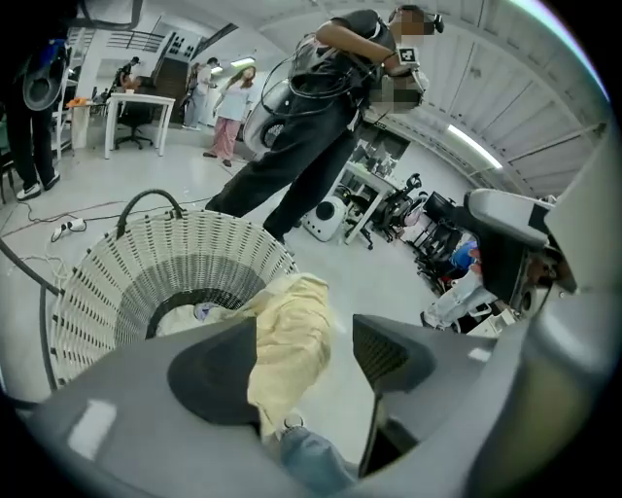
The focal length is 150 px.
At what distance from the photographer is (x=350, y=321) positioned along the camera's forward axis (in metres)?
0.81

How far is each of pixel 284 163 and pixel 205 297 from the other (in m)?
0.55

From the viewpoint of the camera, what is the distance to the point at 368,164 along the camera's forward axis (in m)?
1.62

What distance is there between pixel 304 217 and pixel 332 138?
3.134 feet

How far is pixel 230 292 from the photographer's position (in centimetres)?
46.4

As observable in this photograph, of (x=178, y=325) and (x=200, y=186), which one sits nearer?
(x=178, y=325)

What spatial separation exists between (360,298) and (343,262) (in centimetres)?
38.3

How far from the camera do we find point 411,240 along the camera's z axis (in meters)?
3.92

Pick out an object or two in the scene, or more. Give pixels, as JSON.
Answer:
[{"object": "garment", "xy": [287, 336]}, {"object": "basket", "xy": [118, 283]}]

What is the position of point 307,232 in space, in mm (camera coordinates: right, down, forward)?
(13, -123, 1423)

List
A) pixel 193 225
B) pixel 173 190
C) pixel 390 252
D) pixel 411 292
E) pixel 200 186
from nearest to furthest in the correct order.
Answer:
pixel 193 225, pixel 173 190, pixel 200 186, pixel 411 292, pixel 390 252

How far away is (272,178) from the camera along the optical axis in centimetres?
50.4

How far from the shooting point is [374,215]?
1.71 meters

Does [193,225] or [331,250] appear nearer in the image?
[193,225]

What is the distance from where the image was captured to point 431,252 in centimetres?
233.1

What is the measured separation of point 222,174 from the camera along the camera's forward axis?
1640 mm

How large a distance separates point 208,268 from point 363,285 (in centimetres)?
113.2

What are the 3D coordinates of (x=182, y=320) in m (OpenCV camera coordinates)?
(-0.415, 0.252, 0.372)
